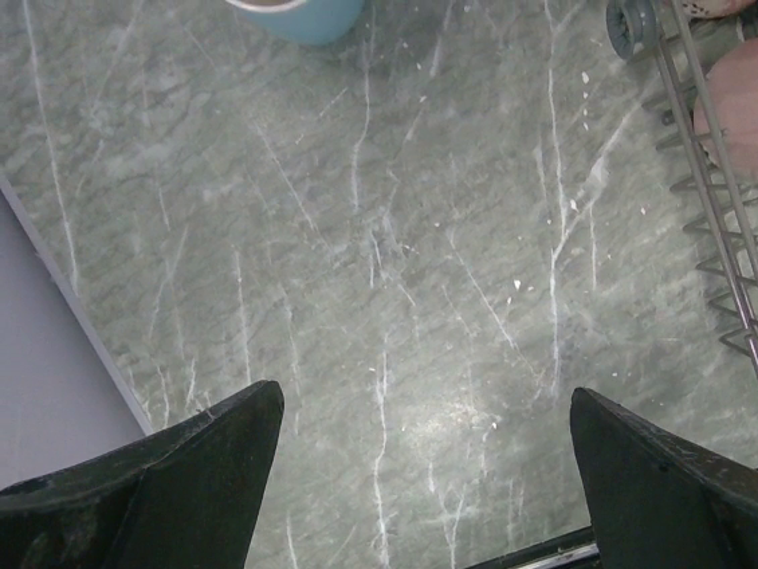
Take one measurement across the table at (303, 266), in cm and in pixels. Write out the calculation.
Actual size ≈ 43.6 cm
Edge pixels: (110, 348), (659, 115)
Size in the image = √((659 − 110)² + (348 − 115)²) = 596 px
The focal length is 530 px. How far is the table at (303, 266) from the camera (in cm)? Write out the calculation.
Distance = focal length × actual size ÷ size in the image = 530 × 43.6 ÷ 596 = 38.8 cm
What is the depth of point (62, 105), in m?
0.363
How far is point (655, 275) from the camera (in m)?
0.376
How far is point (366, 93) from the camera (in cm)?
35.4
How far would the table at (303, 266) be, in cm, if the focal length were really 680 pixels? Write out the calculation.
Distance = focal length × actual size ÷ size in the image = 680 × 43.6 ÷ 596 = 49.7 cm
